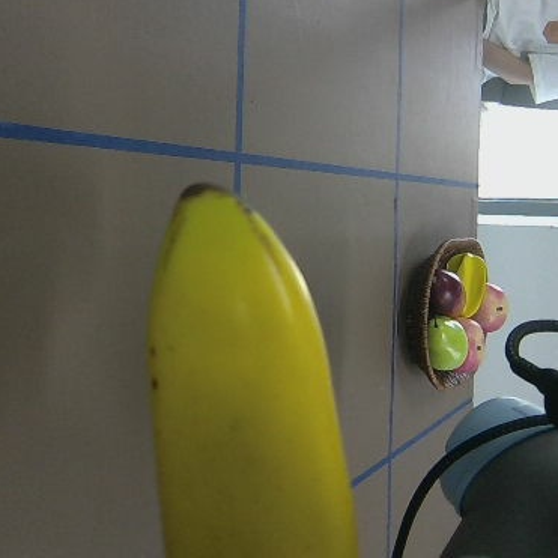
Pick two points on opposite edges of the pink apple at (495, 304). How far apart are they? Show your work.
True size ≈ 7.6 cm
Opposite edges: (484, 331), (502, 289)
Size in pixels = √((502 - 484)² + (331 - 289)²) = 46 px
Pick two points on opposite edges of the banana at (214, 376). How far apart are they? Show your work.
True size ≈ 3.3 cm
Opposite edges: (153, 383), (326, 366)
Size in pixels = √((326 - 153)² + (383 - 366)²) = 174 px
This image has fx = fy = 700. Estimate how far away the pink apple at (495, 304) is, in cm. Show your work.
Distance = focal length × true size / size in pixels = 700 × 7.6 / 46 = 115.7 cm
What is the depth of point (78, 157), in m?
0.503
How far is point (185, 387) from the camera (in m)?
0.127
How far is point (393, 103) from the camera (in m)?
0.968
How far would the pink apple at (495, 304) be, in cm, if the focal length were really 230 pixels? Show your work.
Distance = focal length × true size / size in pixels = 230 × 7.6 / 46 = 38.0 cm
